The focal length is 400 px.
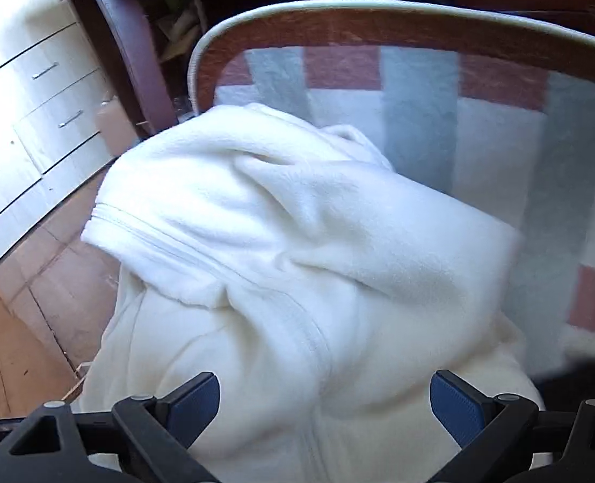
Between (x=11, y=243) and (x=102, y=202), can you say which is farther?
(x=11, y=243)

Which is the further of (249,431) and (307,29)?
(307,29)

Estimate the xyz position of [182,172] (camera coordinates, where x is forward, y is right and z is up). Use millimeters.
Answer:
(232, -68, 42)

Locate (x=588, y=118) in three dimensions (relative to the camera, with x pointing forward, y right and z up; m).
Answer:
(0.226, 0.205, 0.097)

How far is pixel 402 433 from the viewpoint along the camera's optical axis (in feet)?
0.567

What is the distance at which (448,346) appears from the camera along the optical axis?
0.175 meters

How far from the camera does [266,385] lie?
0.180 meters

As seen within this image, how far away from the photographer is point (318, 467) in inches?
7.15

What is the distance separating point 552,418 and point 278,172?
0.567 feet

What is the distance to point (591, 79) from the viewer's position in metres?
0.204

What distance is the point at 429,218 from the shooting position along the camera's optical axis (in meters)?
0.189

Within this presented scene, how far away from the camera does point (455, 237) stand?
0.606 feet

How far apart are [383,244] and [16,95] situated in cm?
139.1

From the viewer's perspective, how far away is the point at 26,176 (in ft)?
3.683

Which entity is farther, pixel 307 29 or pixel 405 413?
pixel 307 29

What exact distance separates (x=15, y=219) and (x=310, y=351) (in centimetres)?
133.8

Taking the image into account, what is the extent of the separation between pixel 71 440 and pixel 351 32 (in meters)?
0.303

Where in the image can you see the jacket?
(308, 258)
